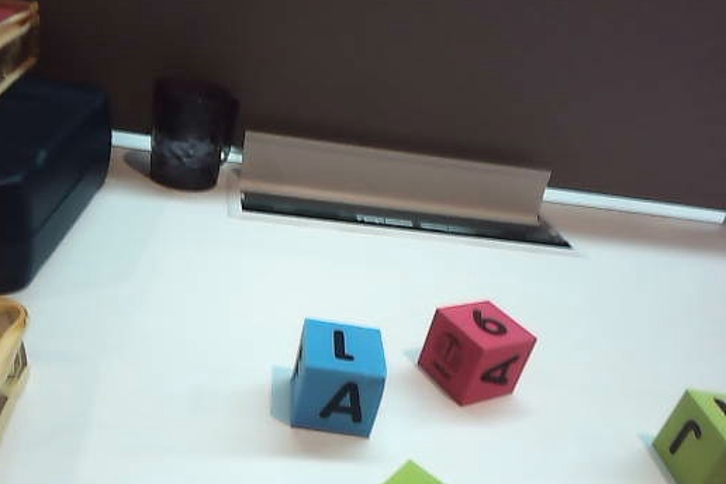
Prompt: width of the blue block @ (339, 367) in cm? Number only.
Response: 5.4

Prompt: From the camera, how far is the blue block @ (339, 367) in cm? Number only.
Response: 37.4

